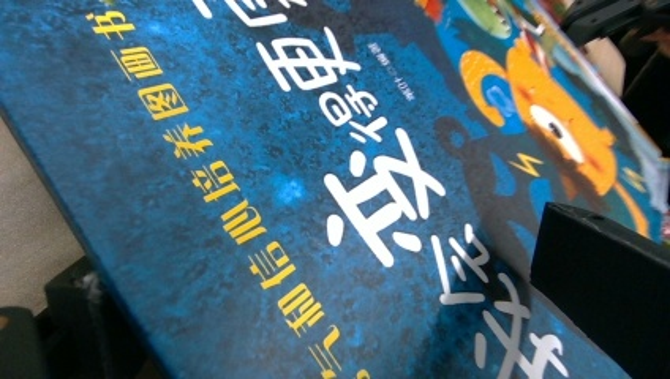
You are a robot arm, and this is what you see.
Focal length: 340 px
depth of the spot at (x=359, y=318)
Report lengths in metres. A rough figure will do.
0.07
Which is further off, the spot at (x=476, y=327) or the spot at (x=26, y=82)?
spot at (x=476, y=327)
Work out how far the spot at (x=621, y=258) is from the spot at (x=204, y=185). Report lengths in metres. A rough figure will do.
0.09
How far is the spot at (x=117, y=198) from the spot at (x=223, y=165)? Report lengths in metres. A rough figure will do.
0.02
